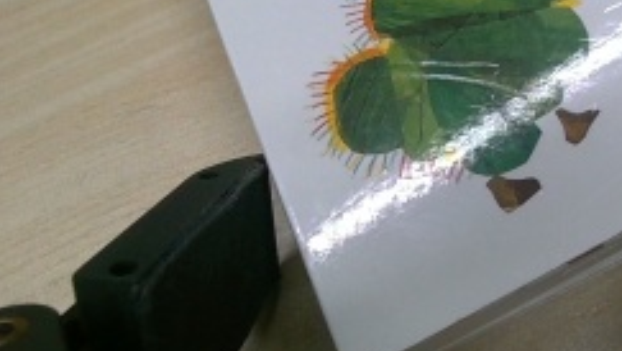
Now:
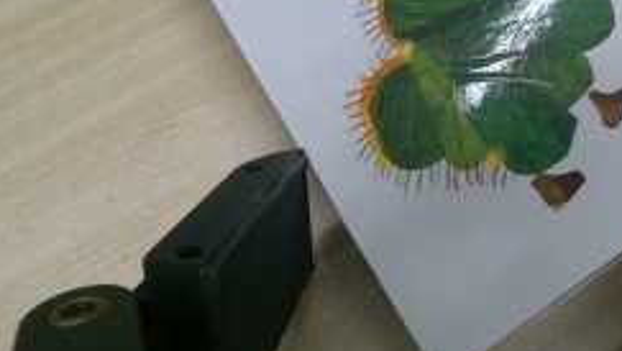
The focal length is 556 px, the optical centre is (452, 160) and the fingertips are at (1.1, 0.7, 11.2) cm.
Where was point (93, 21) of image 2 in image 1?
[93, 2]
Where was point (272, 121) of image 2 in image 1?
[244, 110]
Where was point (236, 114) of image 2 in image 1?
[212, 99]
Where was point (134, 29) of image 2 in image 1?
[130, 12]
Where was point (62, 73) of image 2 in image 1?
[57, 50]
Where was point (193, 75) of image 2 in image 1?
[177, 59]
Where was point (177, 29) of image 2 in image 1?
[170, 13]
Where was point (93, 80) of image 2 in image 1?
[84, 59]
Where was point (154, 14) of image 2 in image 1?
out of view
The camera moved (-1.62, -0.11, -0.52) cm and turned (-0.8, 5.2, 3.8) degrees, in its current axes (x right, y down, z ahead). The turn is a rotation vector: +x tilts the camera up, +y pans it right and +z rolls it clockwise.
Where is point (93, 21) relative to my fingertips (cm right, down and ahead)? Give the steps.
Match in image 1: (93, 2)
Lens distortion: small
Without the rotation = (93, 2) rotated by (0.8, -5.2, -3.8) degrees = (4, 10)
Shift in x = 4 - 93 = -89 px
Pixels from centre = 4 - 452 = -448 px
Depth = (focal length * move right - pixels from centre * move ahead) / shift = (556 * (-1.62) - (-448) * (-0.52)) / (-89) = (-900.72 - 232.96) / (-89) = -1133.68 / (-89) = 12.7 cm
Right of the camera = (x - centre x) * depth / focal length = (93 - 452) * 12.7 / 556 = -8.2 cm
Down from the camera = (y - centre y) * depth / focal length = (21 - 160) * 12.7 / 556 = -3.2 cm
From the fingertips = (right, down, depth) - fingertips = (-8.2, -3.2, 12.7) - (1.1, 0.7, 11.2) = (-9.3, -3.9, 1.5) cm
Between the fingers? no
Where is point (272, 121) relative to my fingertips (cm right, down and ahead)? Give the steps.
Match in image 1: (244, 110)
Lens distortion: small
Without the rotation = (244, 110) rotated by (0.8, -5.2, -3.8) degrees = (181, 116)
Shift in x = 181 - 272 = -91 px
Pixels from centre = 181 - 452 = -271 px
Depth = (focal length * move right - pixels from centre * move ahead) / shift = (556 * (-1.62) - (-271) * (-0.52)) / (-91) = (-900.72 - 140.92) / (-91) = -1041.64 / (-91) = 11.4 cm
Right of the camera = (x - centre x) * depth / focal length = (272 - 452) * 11.4 / 556 = -3.7 cm
Down from the camera = (y - centre y) * depth / focal length = (121 - 160) * 11.4 / 556 = -0.8 cm
From the fingertips = (right, down, depth) - fingertips = (-3.7, -0.8, 11.4) - (1.1, 0.7, 11.2) = (-4.8, -1.5, 0.2) cm
Between the fingers? maybe
